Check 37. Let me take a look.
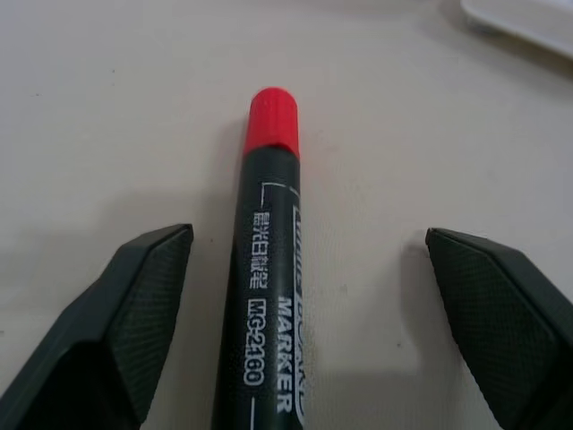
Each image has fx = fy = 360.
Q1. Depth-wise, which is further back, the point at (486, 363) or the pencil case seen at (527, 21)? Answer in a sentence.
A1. Depth comparison of the point at (486, 363) and the pencil case seen at (527, 21): the farther is the pencil case seen at (527, 21).

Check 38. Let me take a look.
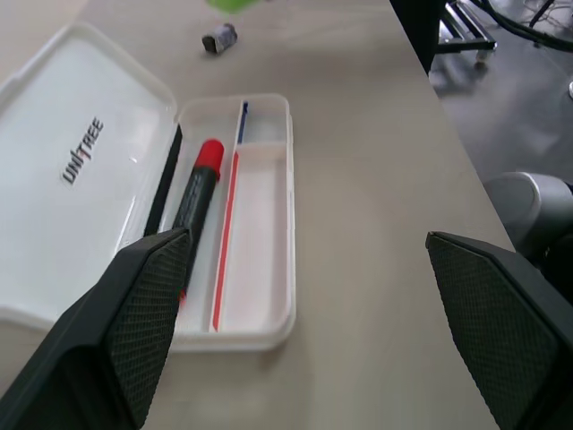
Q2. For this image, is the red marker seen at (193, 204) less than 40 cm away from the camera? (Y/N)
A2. Y

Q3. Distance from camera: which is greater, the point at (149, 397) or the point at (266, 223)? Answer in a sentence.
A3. Given the point at (149, 397) and the point at (266, 223), the farther one from the lens is the point at (266, 223).

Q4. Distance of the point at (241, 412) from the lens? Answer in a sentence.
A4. The range from the camera to the point at (241, 412) is 15.5 cm.

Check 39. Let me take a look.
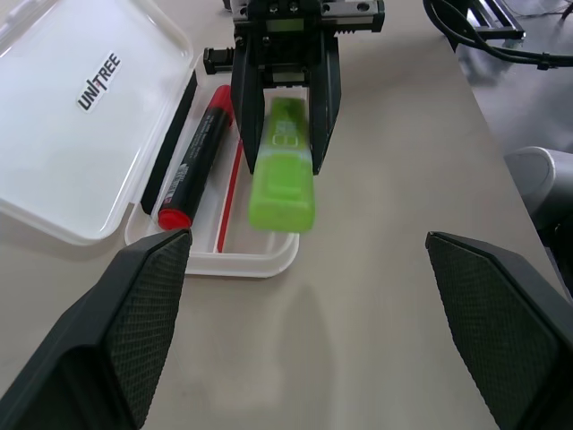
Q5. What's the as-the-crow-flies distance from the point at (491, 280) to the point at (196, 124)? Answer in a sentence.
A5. The estimated distance from the point at (196, 124) to the point at (491, 280) is 22.2 cm.

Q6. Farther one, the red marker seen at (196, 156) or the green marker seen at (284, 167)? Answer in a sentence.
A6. Seen from the camera, of the red marker seen at (196, 156) and the green marker seen at (284, 167) the further one is the red marker.

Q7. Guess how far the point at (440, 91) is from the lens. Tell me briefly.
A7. The point at (440, 91) is at a depth of 26.5 cm.

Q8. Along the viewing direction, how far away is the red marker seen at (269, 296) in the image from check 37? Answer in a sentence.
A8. As far as I can tell, the red marker seen at (269, 296) in the image from check 37 is 7.8 cm from the camera.

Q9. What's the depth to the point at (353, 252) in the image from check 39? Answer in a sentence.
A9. Along the camera's viewing axis, the point at (353, 252) in the image from check 39 is 18.4 cm out.

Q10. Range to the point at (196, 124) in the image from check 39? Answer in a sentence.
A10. Measured from the camera, the point at (196, 124) in the image from check 39 is 25.1 cm away.

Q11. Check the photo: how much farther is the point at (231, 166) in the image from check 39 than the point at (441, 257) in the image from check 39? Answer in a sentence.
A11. Behind the point at (441, 257) in the image from check 39, at a greater camera distance, sits the point at (231, 166) in the image from check 39, by 12.8 cm.

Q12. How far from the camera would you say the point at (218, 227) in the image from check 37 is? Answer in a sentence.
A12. As far as I can tell, the point at (218, 227) in the image from check 37 is 10.8 cm from the camera.

